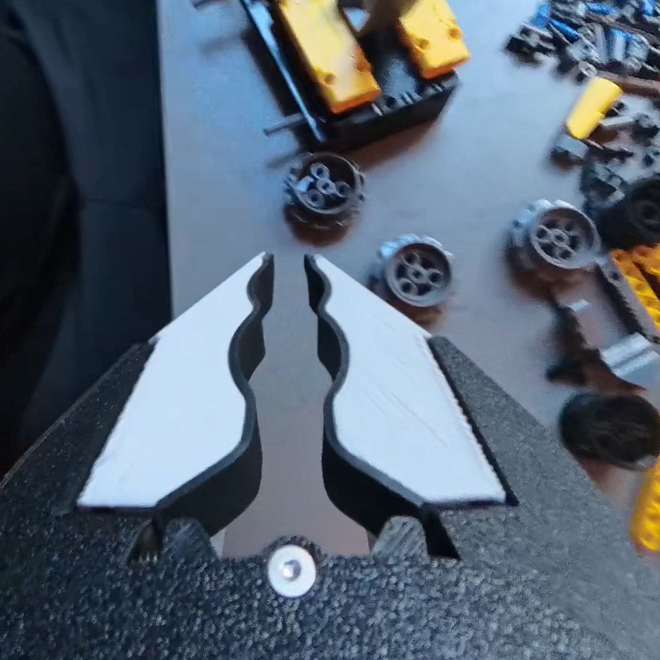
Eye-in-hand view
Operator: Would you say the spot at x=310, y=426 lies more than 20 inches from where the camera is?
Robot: No
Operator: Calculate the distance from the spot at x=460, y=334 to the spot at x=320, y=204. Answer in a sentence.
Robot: A string stretched from the spot at x=460, y=334 to the spot at x=320, y=204 would measure 3.5 inches.
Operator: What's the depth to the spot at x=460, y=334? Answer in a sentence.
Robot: From the viewpoint of this photo, the spot at x=460, y=334 is 8.0 inches away.
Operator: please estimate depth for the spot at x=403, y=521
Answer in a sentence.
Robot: From the lens, the spot at x=403, y=521 is about 2.5 inches away.
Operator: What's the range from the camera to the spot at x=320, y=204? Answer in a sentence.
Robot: The spot at x=320, y=204 sits 7.7 inches from the camera.
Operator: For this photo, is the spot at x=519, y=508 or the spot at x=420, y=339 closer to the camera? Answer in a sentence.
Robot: For the spot at x=519, y=508 versus the spot at x=420, y=339, closer to the camera is the spot at x=519, y=508.
